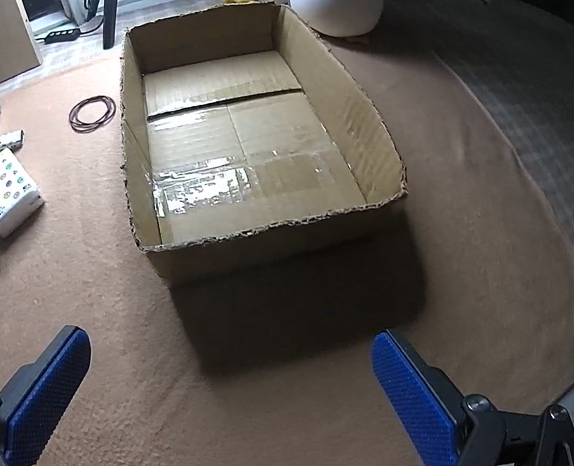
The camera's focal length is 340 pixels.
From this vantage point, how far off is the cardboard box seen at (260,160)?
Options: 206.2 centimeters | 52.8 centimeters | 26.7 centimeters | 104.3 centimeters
26.7 centimeters
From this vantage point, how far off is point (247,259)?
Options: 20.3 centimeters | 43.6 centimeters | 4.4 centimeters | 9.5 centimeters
20.3 centimeters
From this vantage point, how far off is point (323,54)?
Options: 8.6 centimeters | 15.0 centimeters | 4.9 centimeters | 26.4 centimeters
26.4 centimeters
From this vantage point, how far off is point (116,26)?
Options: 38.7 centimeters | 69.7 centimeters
38.7 centimeters
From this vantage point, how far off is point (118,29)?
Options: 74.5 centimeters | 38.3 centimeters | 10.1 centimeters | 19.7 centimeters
38.3 centimeters
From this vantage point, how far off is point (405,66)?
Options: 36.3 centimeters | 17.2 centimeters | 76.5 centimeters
36.3 centimeters
